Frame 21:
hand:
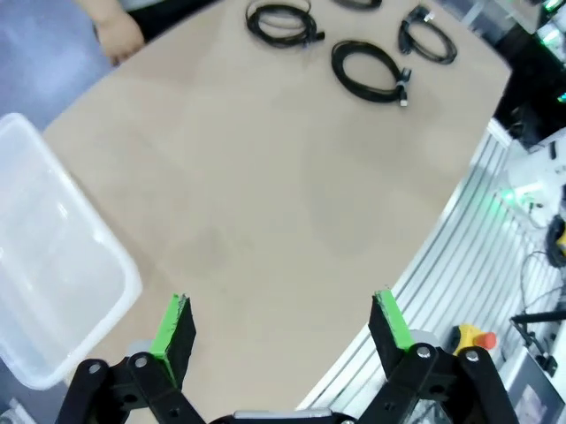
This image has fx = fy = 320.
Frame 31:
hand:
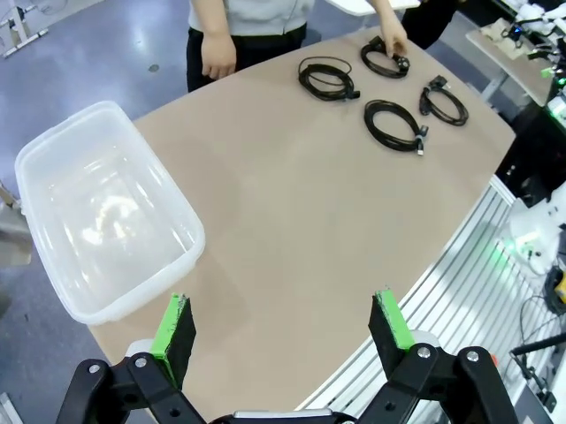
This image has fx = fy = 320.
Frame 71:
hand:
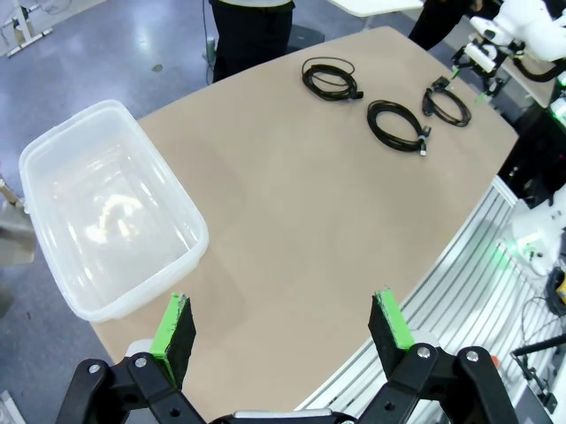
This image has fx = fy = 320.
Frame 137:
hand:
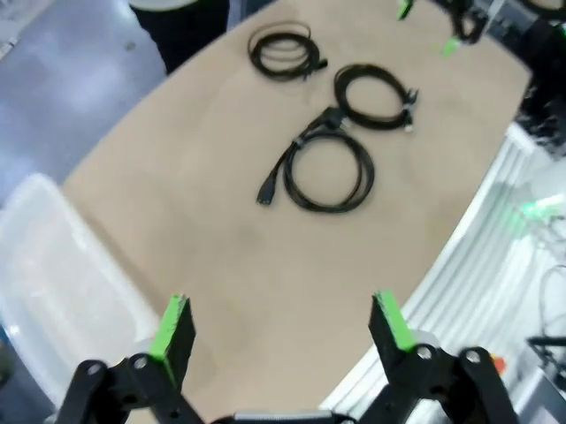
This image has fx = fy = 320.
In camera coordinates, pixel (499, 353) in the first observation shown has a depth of 61.2 cm.
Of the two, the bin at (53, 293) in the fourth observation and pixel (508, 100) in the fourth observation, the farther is pixel (508, 100) in the fourth observation.
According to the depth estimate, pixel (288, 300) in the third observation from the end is 48.7 cm from the camera.
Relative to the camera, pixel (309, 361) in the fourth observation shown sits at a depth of 44.9 cm.
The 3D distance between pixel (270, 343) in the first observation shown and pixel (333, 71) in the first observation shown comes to 46.9 cm.
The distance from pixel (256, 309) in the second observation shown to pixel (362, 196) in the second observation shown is 29.1 cm.
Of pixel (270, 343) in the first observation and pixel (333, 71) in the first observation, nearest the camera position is pixel (270, 343) in the first observation.
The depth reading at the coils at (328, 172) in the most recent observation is 52.5 cm.
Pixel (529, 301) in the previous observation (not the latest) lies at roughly 72.6 cm from the camera.
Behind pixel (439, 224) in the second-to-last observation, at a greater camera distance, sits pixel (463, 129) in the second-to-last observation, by 16.1 cm.
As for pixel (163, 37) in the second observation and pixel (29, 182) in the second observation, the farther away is pixel (163, 37) in the second observation.
